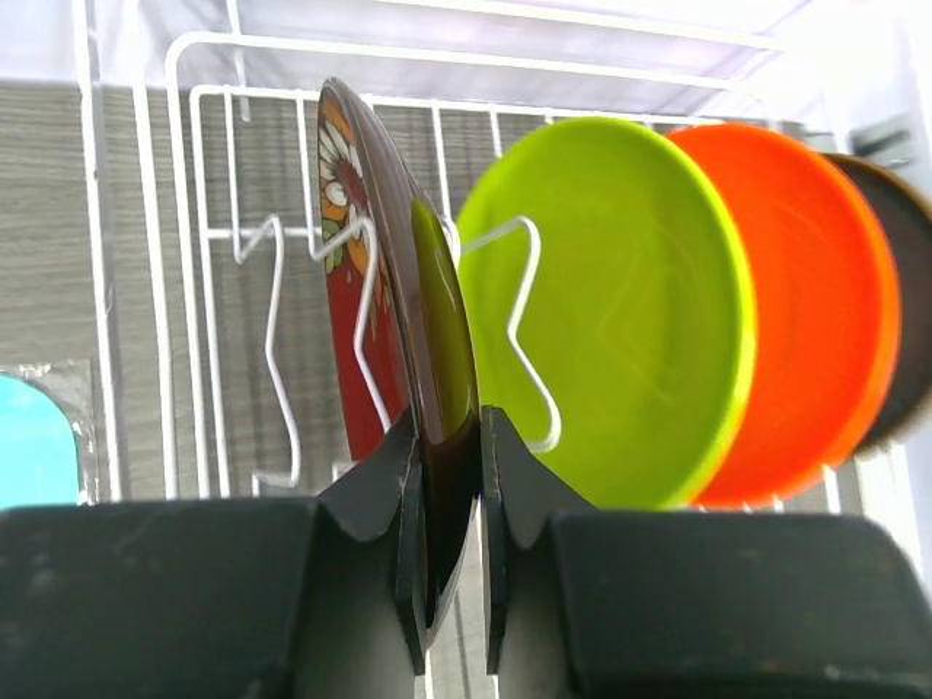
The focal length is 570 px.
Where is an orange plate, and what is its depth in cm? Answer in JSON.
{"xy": [823, 273], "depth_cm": 18.7}
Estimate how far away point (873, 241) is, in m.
0.171
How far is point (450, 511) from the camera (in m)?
0.106
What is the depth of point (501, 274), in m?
0.241
